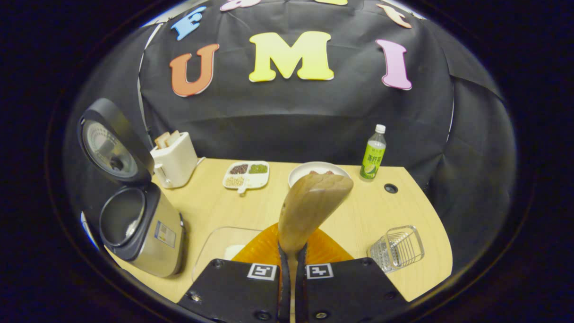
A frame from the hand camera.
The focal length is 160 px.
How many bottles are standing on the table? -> There is one bottle on the table.
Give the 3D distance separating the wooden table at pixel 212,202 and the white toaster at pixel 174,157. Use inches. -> 8.5 inches
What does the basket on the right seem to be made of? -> It seems to be made of metal wire.
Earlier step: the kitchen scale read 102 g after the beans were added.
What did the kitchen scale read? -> 102 g
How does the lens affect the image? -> Wide fisheye distortion with dark corners.
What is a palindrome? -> A palindrome is a word or phrase that reads the same forwards and backwards.
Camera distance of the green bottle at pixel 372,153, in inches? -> 16.5 inches
